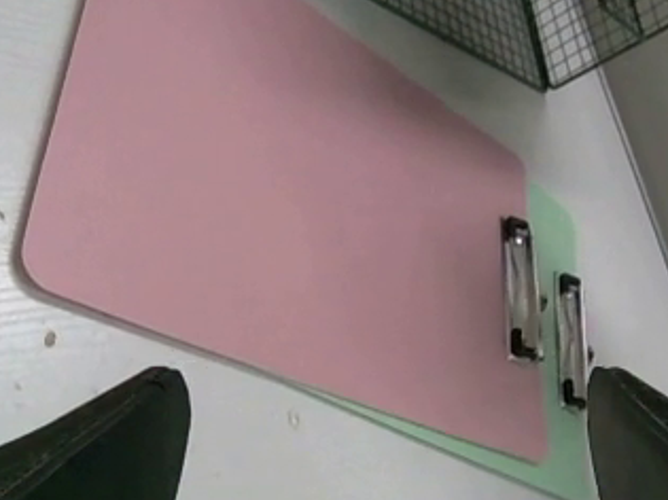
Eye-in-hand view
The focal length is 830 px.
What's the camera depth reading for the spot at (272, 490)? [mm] Estimated at 332 mm.
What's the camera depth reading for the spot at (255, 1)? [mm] Estimated at 432 mm.
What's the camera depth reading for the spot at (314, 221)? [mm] Estimated at 404 mm.
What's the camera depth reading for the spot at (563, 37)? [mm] Estimated at 703 mm.
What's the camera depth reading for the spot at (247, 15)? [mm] Estimated at 422 mm.
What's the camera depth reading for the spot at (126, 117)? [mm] Estimated at 347 mm.
